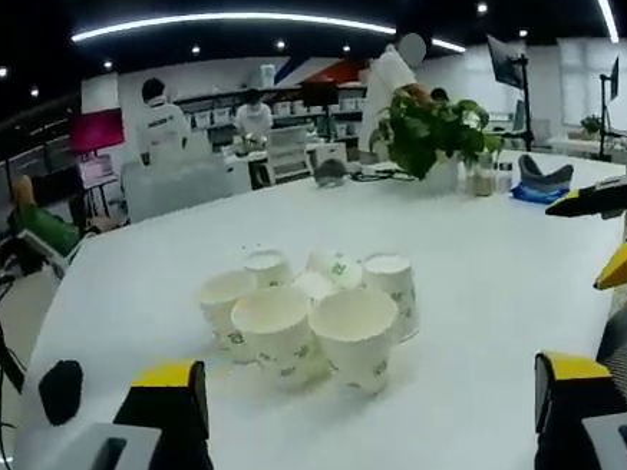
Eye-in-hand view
i need the depth for the potted plant at pixel (434, 132)
The estimated depth of the potted plant at pixel (434, 132) from the camera is 0.75 meters.
Estimate the camera's range to the light strip at pixel (233, 16).
The camera's distance to the light strip at pixel (233, 16) comes out to 3.10 meters.
How far into the scene is pixel (423, 252), counting from the camera?
The estimated depth of pixel (423, 252) from the camera is 0.51 meters.
Check whether the distance from the camera to pixel (616, 126) is below 6 meters.
Yes.
